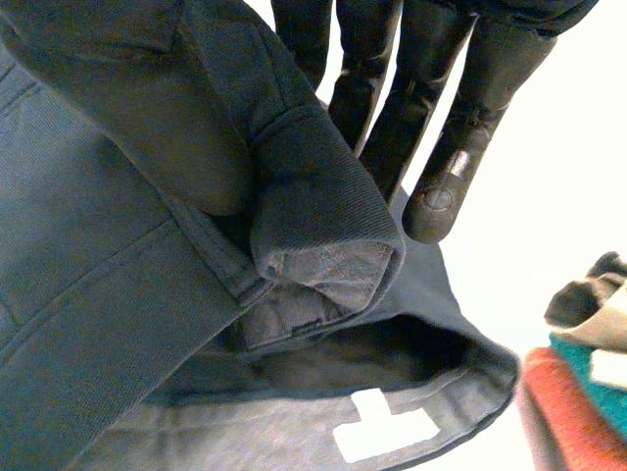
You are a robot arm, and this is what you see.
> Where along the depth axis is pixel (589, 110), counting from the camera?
22.8 in
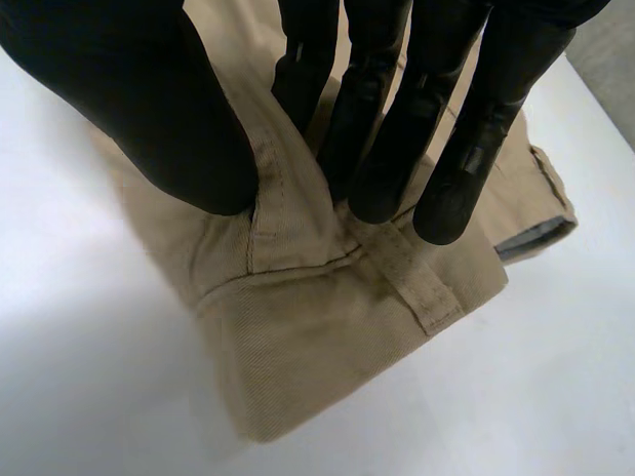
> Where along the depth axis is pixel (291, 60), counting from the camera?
5.3 in
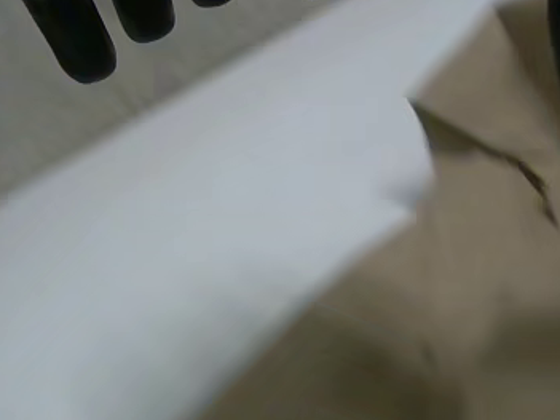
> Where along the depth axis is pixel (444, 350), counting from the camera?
9.0 in
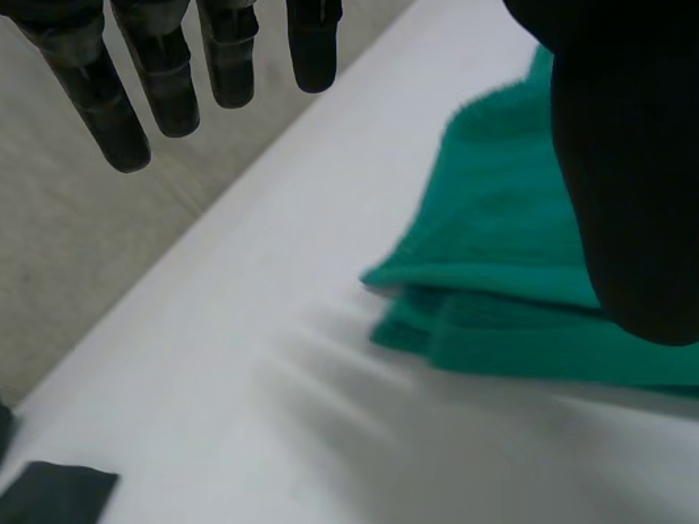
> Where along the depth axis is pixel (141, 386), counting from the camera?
15.7 in
